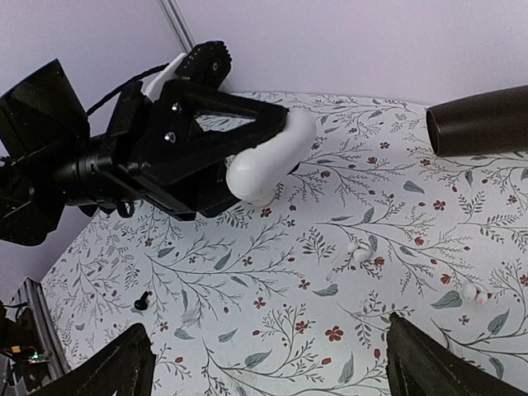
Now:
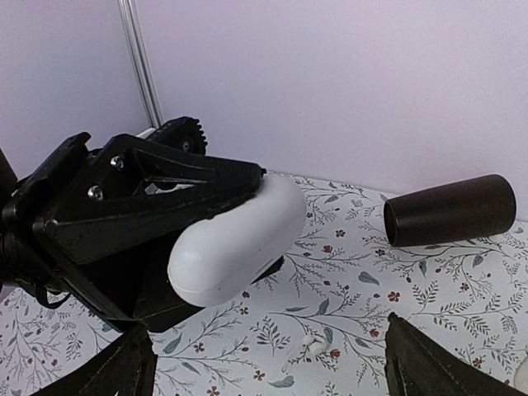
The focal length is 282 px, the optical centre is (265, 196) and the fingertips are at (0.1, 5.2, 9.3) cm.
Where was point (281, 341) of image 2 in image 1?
[326, 249]
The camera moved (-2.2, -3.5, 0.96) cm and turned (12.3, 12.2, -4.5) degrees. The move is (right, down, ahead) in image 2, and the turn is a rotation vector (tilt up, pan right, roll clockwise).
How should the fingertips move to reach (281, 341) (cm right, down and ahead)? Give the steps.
Match in image 1: (326, 249)
Lens distortion: too large to triangulate
Depth by eye ~ 30.0 cm
Right of the camera ~ 2.0 cm
Down from the camera ~ 16.9 cm
Offset = (right, down, depth) - fingertips = (2.0, 16.9, 30.0) - (0.1, 5.2, 9.3) = (1.9, 11.7, 20.7) cm
Would the fingertips close on that exact spot? no
